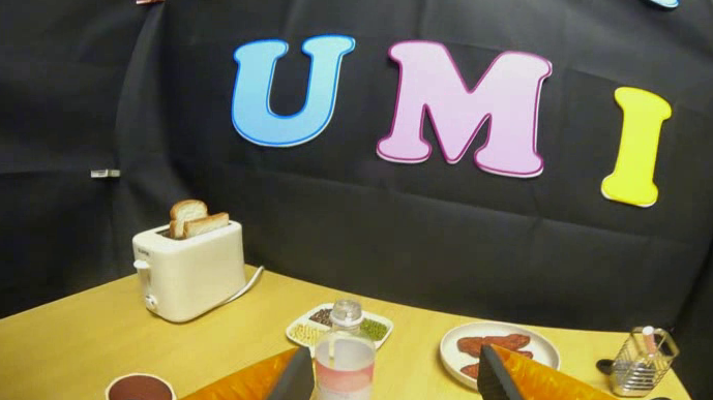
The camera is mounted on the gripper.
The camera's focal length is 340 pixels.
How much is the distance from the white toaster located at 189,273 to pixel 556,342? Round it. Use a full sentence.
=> Pixel 556,342 lies at a distance from the white toaster located at 189,273 of about 0.68m.
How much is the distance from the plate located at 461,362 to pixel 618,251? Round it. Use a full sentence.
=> Pixel 618,251 lies at a distance from the plate located at 461,362 of about 0.46m.
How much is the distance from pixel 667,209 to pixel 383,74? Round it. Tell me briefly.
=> Pixel 383,74 lies at a distance from pixel 667,209 of about 0.73m.
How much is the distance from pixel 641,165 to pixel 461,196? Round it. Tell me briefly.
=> Pixel 461,196 lies at a distance from pixel 641,165 of about 0.42m.
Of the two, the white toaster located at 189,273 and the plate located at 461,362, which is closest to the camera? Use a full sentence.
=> Of the white toaster located at 189,273 and the plate located at 461,362, nearest the camera position is the plate.
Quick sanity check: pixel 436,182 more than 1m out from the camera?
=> No
